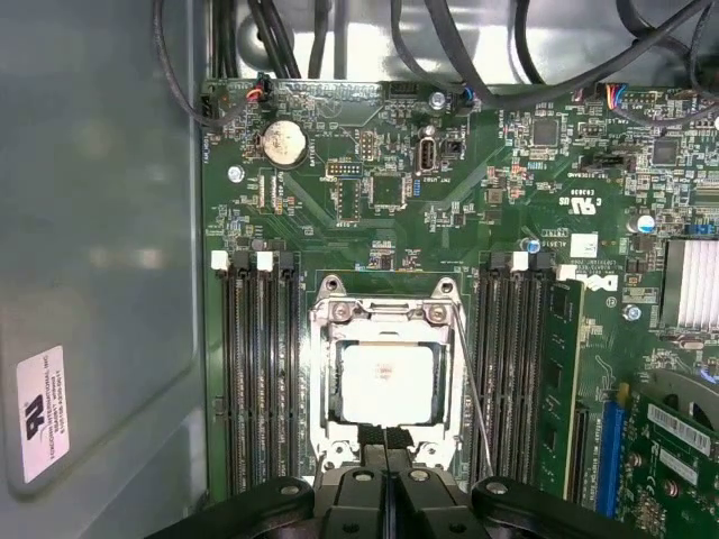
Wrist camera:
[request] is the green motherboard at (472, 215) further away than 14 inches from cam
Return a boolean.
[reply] False
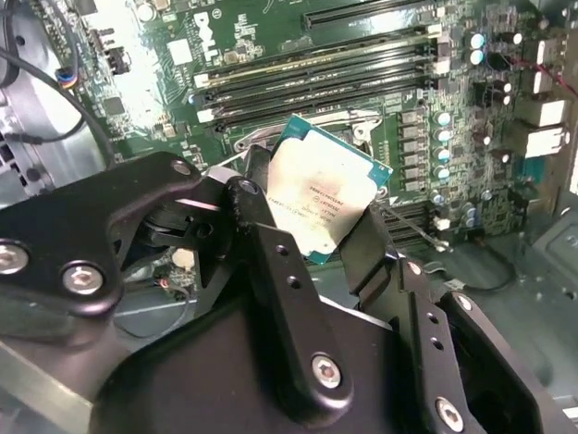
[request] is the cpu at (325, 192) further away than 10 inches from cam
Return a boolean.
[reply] False
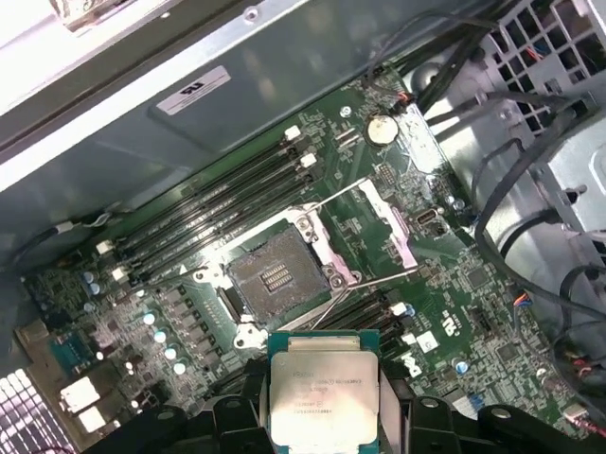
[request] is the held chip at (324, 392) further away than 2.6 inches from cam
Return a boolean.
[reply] True
